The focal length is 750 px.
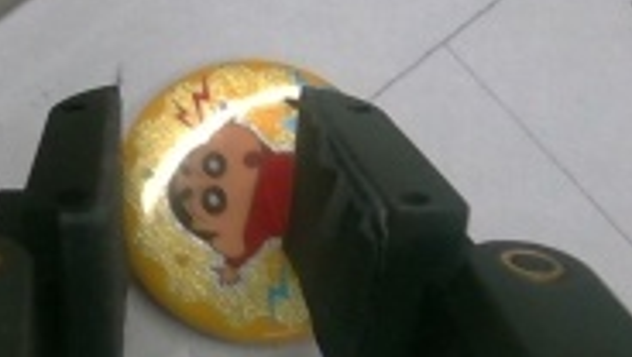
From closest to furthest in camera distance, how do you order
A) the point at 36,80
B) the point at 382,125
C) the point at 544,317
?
1. the point at 544,317
2. the point at 382,125
3. the point at 36,80

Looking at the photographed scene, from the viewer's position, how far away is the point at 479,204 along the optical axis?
12.5 cm

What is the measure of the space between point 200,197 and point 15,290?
0.133 ft

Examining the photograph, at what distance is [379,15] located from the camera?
0.132 metres

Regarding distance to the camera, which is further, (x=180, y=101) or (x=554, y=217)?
(x=554, y=217)

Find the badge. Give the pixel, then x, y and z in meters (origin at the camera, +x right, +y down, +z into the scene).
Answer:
(231, 204), at (-0.012, 0.004, 0.101)

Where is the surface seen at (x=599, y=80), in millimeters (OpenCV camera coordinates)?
(46, -16, 137)

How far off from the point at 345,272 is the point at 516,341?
0.023 metres

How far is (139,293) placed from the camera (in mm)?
108

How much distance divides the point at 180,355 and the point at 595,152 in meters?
0.075

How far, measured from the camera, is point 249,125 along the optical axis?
0.343 ft

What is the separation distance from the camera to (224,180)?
0.334 ft

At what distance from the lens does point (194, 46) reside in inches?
4.81

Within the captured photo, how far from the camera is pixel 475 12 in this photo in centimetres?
13.6

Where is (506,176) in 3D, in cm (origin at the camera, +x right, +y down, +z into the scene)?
(2.9, 0.0, 12.8)

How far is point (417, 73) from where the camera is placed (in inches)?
5.12

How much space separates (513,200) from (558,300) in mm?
57

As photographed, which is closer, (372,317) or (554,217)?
(372,317)
